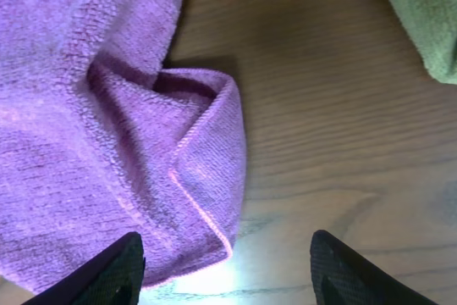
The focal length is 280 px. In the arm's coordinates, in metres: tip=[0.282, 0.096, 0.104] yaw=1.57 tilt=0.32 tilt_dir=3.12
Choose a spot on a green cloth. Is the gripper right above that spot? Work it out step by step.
Green cloth: at (450, 25)
Going straight down, the gripper lands at: (223, 197)
Offset right in the image ≈ 0.142 m
Offset up in the image ≈ 0.104 m
Image right, in the arm's axes = (cos(yaw), sin(yaw)) = (cos(1.57), sin(1.57)) = (0.001, 1.000)
Image up, in the arm's axes = (-sin(yaw), cos(yaw)) = (-1.000, 0.001)
Move = offset right × image right + offset up × image up = 0.142 × (0.001, 1.000) + 0.104 × (-1.000, 0.001) = (-0.104, 0.142) m
Target = tip + move = (0.282, 0.096) + (-0.104, 0.142) = (0.178, 0.238) m
Distance to move = √((-0.104)² + 0.142²) = 0.176 m
Lined up (within 0.02 m)? 0.176 ≥ 0.02, so no
